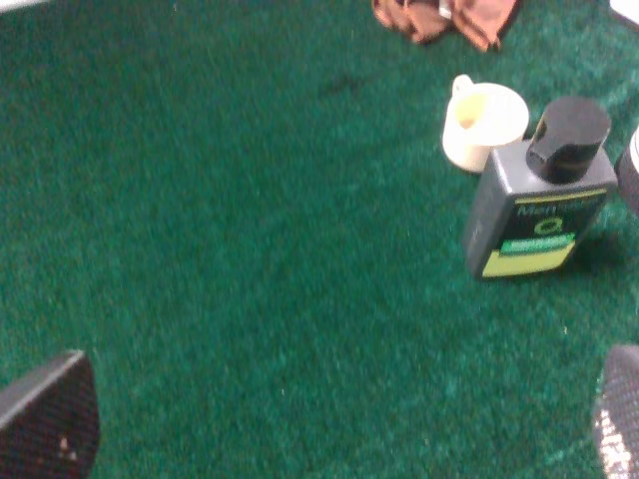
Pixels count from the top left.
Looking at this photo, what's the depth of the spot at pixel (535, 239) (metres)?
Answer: 0.359
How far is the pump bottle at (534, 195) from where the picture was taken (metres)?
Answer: 0.320
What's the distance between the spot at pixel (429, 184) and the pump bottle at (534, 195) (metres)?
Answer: 0.130
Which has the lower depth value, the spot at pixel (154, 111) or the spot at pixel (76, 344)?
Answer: spot at pixel (76, 344)
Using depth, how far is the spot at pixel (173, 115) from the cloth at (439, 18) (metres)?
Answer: 0.242
